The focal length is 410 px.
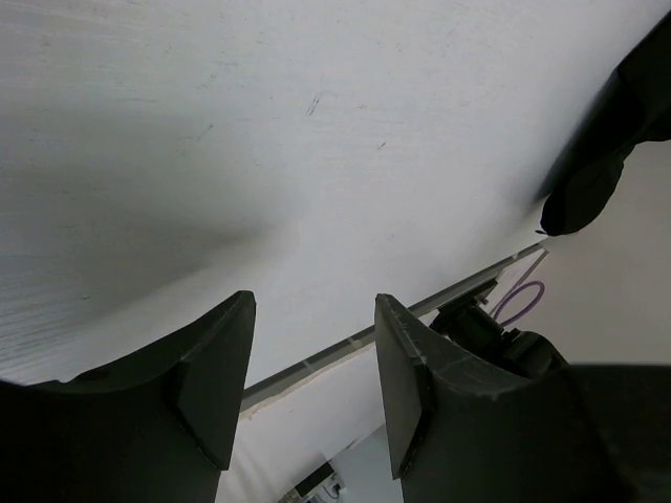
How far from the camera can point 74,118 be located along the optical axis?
94 mm

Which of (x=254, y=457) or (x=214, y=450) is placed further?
(x=254, y=457)

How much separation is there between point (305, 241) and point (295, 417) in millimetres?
260

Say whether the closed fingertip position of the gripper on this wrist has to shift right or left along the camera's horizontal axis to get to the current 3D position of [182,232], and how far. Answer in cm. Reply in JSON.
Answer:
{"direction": "left", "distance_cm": 4.5}

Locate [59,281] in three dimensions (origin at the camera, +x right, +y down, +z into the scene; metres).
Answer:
(-0.081, 0.008, 0.122)

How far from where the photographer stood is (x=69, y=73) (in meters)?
0.087

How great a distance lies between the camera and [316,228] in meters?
0.197

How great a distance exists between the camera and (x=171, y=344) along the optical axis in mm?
94

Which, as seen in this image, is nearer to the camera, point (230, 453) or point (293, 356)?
point (230, 453)

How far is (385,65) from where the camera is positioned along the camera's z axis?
14.9cm

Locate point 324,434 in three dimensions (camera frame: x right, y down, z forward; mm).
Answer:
(-5, 255, 580)

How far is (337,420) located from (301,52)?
0.531 metres

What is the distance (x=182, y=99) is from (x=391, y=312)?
0.268ft

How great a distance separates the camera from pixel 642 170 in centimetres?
62.0

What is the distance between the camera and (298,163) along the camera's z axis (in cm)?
15.5

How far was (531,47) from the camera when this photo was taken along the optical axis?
0.210 meters

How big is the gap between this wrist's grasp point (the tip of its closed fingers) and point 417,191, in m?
0.119

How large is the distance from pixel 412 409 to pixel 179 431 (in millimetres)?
45

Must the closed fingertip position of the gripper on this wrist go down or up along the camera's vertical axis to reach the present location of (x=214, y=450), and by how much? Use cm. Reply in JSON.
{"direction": "down", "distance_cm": 3.1}

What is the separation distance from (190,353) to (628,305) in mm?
791

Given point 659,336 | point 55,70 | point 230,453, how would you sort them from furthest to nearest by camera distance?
1. point 659,336
2. point 230,453
3. point 55,70

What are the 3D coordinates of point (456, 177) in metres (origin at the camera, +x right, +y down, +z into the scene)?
(0.083, -0.051, 0.264)

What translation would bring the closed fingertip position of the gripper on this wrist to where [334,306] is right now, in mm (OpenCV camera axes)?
(10, 18, 135)

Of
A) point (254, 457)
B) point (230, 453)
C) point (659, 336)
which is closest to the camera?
point (230, 453)

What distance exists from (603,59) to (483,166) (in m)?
0.121

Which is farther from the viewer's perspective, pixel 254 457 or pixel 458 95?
pixel 254 457

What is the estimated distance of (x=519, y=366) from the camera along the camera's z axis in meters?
0.481
